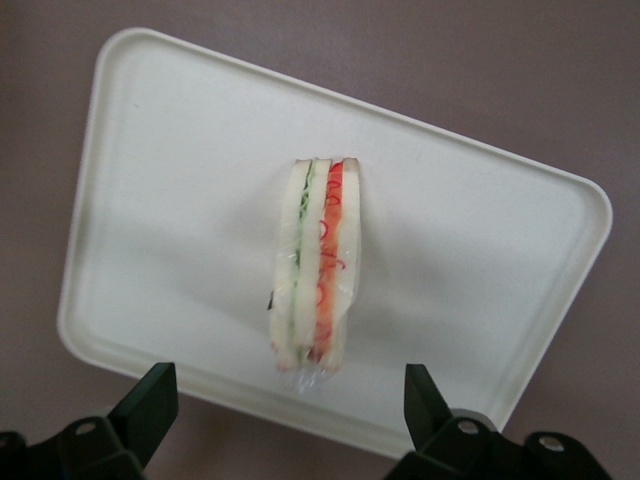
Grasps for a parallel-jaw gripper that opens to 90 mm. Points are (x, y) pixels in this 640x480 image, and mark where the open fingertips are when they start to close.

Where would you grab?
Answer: [[248, 299], [378, 304]]

